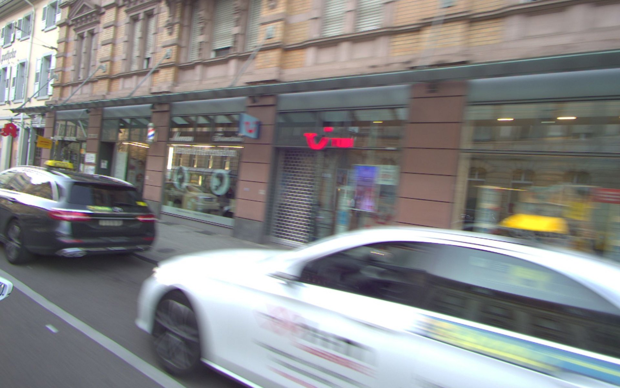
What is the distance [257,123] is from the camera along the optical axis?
327 inches

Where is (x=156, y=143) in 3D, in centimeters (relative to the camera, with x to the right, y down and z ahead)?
(-522, -192, 1073)

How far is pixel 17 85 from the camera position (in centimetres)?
1838

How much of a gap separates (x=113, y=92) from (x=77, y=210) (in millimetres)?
10379

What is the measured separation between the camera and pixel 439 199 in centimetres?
607

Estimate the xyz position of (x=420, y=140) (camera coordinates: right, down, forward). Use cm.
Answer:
(216, -118, 630)

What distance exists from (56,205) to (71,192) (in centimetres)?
34

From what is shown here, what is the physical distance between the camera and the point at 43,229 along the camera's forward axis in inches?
177

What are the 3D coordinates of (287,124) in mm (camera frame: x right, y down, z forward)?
(-596, -1905, 8049)

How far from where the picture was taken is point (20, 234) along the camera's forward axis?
4728 mm

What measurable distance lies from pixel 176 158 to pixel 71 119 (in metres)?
7.34

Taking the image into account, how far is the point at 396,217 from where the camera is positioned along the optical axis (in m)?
6.48

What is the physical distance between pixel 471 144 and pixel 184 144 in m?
8.15

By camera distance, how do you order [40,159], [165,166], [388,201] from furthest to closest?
[40,159] > [165,166] > [388,201]

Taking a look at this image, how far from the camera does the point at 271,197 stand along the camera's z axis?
8322 mm

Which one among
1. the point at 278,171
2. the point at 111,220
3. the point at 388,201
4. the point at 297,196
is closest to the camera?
the point at 111,220

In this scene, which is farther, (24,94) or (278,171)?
(24,94)

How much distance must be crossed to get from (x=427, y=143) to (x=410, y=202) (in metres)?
1.15

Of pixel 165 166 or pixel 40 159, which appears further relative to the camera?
pixel 40 159

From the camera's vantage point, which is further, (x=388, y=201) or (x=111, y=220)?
(x=388, y=201)

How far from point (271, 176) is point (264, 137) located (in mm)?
1003

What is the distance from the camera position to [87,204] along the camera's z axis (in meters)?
4.82

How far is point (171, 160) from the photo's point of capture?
1063 cm
